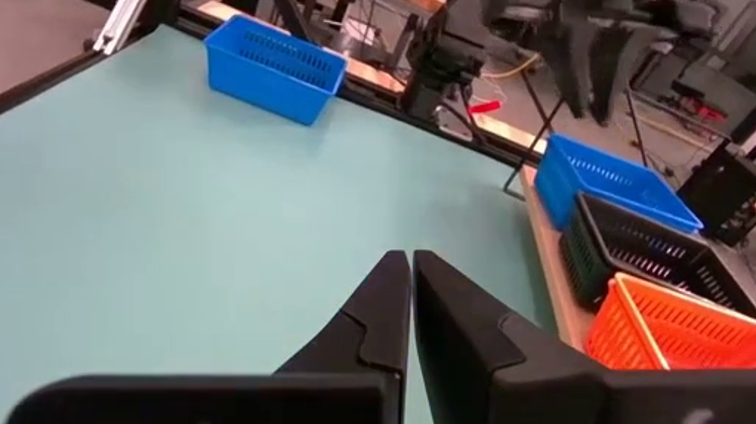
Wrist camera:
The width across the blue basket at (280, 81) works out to 0.145 m.
